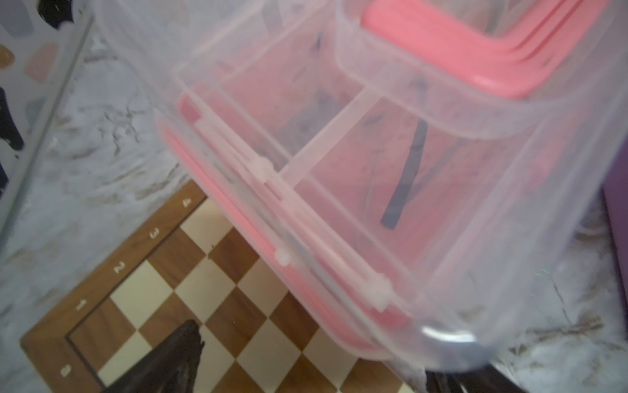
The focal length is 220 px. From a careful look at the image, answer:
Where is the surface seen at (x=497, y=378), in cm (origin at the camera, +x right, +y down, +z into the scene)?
(5.3, 4.6, 6.1)

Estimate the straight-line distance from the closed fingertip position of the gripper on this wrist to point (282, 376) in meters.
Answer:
0.04

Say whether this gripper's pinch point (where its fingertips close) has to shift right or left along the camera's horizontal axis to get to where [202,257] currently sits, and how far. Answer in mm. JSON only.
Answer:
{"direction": "left", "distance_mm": 67}

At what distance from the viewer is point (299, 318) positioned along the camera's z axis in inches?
4.97

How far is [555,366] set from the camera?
0.15 metres

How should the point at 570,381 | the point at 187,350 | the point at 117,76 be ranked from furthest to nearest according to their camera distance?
the point at 117,76
the point at 570,381
the point at 187,350

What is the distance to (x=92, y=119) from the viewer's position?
0.20 m

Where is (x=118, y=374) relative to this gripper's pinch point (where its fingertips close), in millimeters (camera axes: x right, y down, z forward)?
(-101, 34, 20)

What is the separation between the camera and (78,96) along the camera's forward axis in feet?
0.66

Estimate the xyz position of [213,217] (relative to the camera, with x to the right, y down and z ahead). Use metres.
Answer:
(-0.063, 0.009, 0.145)

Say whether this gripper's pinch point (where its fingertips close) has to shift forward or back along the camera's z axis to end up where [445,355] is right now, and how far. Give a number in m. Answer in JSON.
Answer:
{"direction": "back", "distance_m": 0.021}

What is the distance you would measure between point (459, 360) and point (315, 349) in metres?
0.07

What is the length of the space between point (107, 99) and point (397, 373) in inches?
12.00

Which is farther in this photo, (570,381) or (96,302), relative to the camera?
(570,381)

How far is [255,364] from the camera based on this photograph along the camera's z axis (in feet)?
0.39

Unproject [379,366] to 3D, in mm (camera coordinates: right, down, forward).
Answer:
(38, 84, 120)

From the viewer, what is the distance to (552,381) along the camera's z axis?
148 mm

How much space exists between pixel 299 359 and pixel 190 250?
8.8 cm

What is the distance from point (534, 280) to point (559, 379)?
0.195 ft

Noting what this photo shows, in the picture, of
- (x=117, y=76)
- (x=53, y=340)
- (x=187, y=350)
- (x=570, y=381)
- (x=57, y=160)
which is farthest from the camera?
(x=117, y=76)

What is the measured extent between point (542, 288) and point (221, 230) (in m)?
0.24

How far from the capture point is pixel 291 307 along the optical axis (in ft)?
0.42

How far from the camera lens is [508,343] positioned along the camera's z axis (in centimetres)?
15.5

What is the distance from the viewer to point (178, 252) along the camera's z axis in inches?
5.39

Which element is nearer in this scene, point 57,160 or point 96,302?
point 96,302

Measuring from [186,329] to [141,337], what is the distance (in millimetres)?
59

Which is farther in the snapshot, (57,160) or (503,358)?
(57,160)
